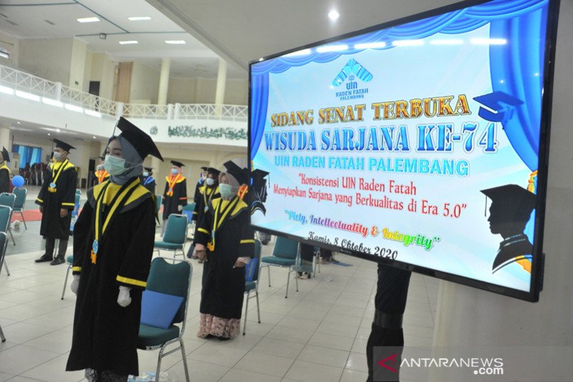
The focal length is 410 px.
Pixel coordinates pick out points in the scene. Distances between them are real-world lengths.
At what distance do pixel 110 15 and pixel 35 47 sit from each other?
7.09 m

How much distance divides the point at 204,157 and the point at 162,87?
440cm

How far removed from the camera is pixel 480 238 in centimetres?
153

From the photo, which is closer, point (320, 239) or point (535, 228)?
point (535, 228)

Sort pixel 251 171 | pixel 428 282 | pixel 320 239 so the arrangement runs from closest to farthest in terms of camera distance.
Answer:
pixel 320 239, pixel 251 171, pixel 428 282

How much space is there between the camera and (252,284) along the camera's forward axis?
450 centimetres

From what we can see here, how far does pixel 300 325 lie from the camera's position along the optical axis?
473 cm

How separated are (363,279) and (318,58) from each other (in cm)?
592

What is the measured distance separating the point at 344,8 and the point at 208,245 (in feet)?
9.95

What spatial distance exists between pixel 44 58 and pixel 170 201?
56.2 feet

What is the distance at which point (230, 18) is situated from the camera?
5234 millimetres

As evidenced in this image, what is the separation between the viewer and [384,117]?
1.86 meters

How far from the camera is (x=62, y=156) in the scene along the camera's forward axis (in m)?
6.55

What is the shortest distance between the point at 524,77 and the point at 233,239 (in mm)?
3146

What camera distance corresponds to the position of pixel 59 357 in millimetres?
3377

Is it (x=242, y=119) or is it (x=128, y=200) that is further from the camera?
(x=242, y=119)

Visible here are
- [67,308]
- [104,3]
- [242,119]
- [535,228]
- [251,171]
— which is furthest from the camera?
[242,119]

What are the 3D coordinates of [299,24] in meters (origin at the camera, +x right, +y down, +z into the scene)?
(0.17, -2.16, 5.27)

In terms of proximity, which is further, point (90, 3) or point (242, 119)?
point (242, 119)

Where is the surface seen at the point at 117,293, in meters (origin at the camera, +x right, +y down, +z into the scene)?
(-1.10, 0.67, 2.65)

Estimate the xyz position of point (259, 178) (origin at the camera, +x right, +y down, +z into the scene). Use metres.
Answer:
(-0.17, -0.08, 2.60)

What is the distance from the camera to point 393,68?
5.98ft

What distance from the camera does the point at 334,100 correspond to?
2.08 meters
